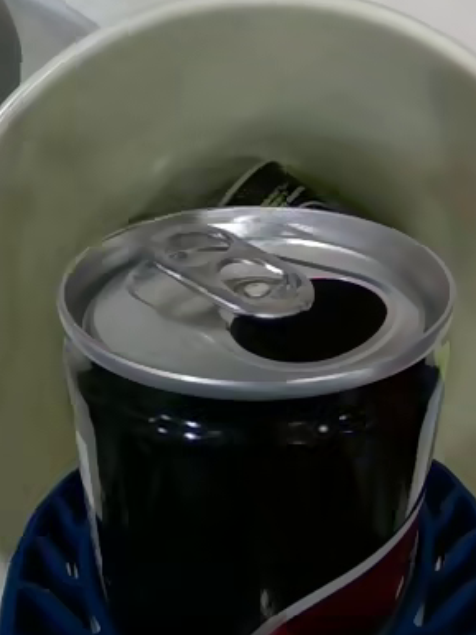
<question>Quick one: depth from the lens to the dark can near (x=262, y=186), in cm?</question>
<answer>31.8 centimetres</answer>
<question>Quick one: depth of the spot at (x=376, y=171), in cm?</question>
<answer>28.9 centimetres</answer>
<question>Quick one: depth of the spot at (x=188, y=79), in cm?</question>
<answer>22.7 centimetres</answer>
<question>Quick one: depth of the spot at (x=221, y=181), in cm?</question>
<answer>33.2 centimetres</answer>
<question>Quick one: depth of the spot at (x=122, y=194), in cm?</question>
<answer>29.1 centimetres</answer>
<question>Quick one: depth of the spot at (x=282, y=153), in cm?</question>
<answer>31.4 centimetres</answer>
